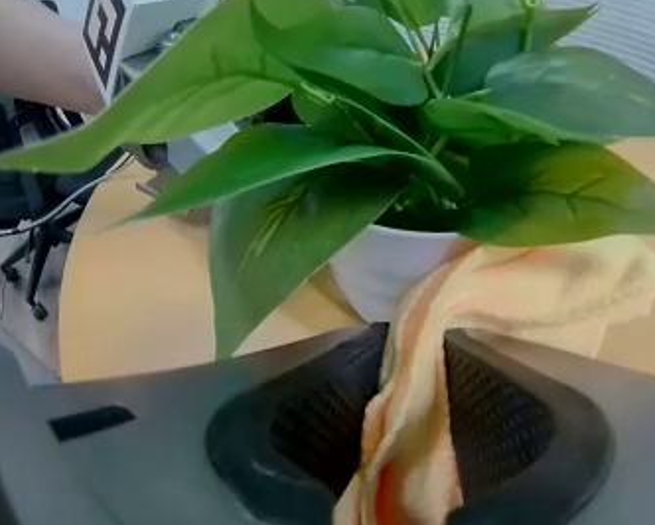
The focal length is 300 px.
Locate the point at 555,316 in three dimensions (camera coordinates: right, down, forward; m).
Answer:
(0.101, 0.031, 0.116)

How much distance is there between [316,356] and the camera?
9.3 cm

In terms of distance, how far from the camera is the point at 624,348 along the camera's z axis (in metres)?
0.134

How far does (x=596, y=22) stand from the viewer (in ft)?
1.372

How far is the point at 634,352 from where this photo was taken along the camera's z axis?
0.131 m

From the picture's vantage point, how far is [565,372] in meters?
0.062

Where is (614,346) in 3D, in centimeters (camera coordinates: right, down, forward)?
(17.1, 6.7, 13.7)

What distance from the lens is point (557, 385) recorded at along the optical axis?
5.9cm

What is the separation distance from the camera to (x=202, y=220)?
26.3cm

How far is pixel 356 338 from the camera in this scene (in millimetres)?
108

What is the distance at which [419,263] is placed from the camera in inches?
4.46

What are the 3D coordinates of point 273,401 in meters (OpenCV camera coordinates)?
(-0.013, 0.032, 0.073)
